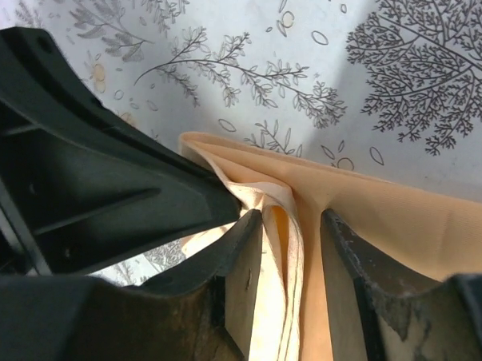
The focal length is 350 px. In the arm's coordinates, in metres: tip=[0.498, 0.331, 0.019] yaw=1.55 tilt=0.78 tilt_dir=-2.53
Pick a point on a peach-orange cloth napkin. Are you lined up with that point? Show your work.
Peach-orange cloth napkin: at (448, 235)
Where the gripper would land, going straight down: (293, 214)
Gap right in the picture ≈ 0.062 m
Gap up in the picture ≈ 0.002 m
Picture right, in the arm's axes = (cos(yaw), sin(yaw)) = (cos(1.55), sin(1.55)) = (0.021, 1.000)
Picture up, in the arm's axes = (-sin(yaw), cos(yaw)) = (-1.000, 0.021)
Move = gap right * picture right + gap up * picture up = 0.062 * (0.021, 1.000) + 0.002 * (-1.000, 0.021) = (-0.001, 0.062) m
Goal = tip + move = (0.498, 0.331) + (-0.001, 0.062) = (0.497, 0.393) m
Distance to move = sqrt((-0.001)^2 + 0.062^2) = 0.062 m
Lined up (within 0.02 m)? 0.062 >= 0.02, so no
